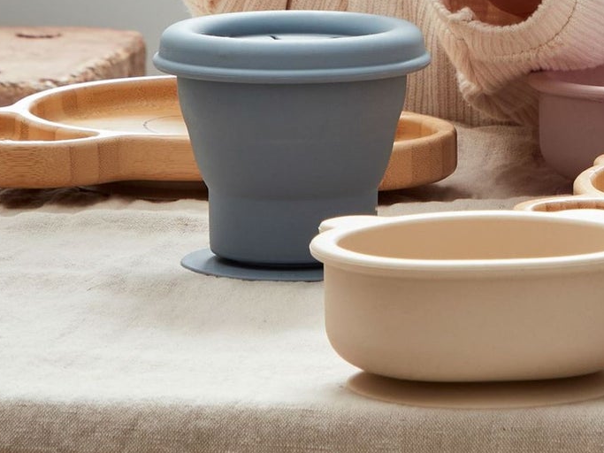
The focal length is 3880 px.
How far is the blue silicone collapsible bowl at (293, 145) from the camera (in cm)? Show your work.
Edges: (155, 60), (430, 60)
Actual span ≈ 11.1 cm
Apparent span = 430 − 155 = 275 px
Distance = focal length × actual span ÷ apparent span = 3880 × 11.1 ÷ 275 = 156.6 cm
